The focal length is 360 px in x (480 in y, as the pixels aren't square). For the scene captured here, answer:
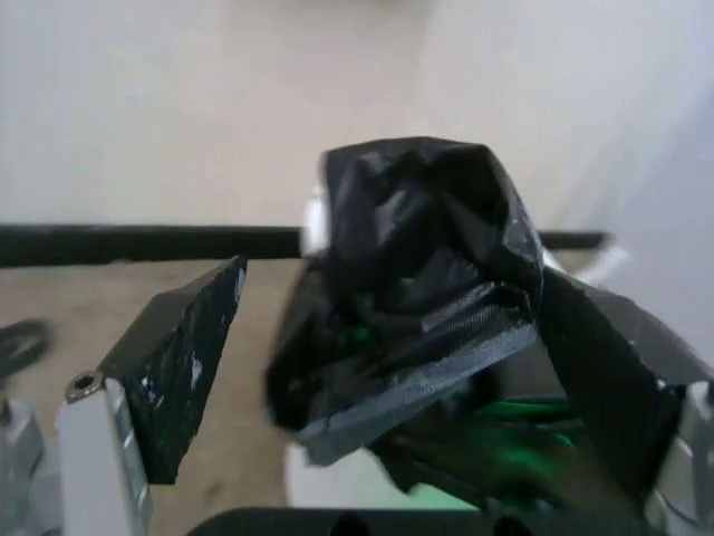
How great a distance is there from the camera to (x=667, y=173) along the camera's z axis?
2.773ft

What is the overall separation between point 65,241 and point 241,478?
0.360m

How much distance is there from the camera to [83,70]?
0.429 metres

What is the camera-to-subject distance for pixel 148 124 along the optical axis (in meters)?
0.484

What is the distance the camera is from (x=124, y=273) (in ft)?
1.793

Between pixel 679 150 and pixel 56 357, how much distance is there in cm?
120.8

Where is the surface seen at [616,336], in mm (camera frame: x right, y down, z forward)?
(62, 12, 85)

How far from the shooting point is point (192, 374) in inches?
3.68

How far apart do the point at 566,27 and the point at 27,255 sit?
921 millimetres

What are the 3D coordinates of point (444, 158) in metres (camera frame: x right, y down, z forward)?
(0.039, -0.037, 0.157)

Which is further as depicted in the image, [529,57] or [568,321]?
[529,57]

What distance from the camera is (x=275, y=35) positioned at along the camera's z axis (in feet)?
1.604

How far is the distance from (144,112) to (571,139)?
33.92 inches

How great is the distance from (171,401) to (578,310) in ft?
0.345

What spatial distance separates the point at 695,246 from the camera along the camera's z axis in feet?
2.641

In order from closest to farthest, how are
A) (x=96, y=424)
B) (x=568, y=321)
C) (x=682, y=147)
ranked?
(x=96, y=424)
(x=568, y=321)
(x=682, y=147)

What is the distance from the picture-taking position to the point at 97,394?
0.229 ft

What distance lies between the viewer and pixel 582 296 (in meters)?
0.097

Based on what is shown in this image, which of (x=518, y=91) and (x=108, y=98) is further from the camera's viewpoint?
(x=518, y=91)

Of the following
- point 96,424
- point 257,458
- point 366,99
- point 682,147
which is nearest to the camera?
point 96,424

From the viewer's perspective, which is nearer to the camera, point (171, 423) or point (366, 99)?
point (171, 423)

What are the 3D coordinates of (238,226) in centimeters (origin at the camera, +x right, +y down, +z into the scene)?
(-19.7, -5.7, 61.2)

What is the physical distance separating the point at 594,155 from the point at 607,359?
3.297 feet
